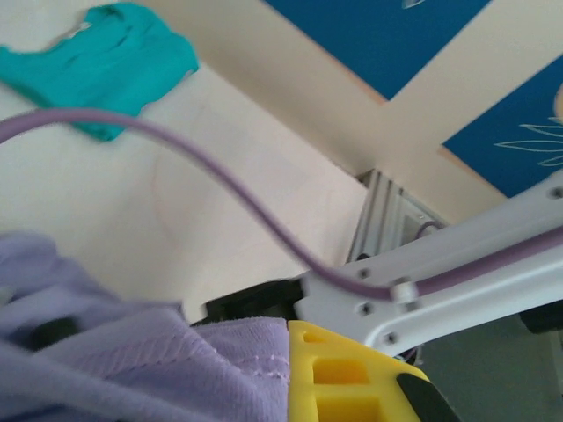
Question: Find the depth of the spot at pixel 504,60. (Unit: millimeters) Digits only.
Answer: 492

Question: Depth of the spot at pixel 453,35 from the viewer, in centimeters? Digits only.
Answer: 49.1

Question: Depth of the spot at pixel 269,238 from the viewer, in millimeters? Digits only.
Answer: 488

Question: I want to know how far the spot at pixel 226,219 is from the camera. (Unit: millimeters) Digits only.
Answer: 468

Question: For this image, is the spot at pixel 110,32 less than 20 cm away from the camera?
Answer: nope

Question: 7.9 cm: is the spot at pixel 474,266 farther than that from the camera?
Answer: yep

